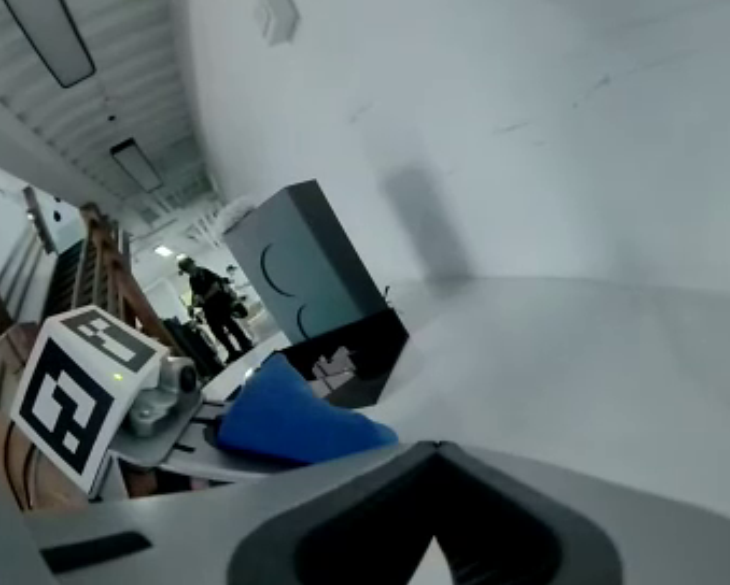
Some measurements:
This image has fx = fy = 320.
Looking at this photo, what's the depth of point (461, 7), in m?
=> It's 0.241 meters away.
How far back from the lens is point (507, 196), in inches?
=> Depth: 13.1 inches.
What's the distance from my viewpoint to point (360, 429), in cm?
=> That's 20.1 centimeters.
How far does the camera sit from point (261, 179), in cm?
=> It's roughly 133.0 centimeters from the lens.
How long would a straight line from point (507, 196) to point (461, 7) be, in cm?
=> That's roughly 20.4 centimeters.
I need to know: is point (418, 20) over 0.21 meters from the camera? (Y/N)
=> Y
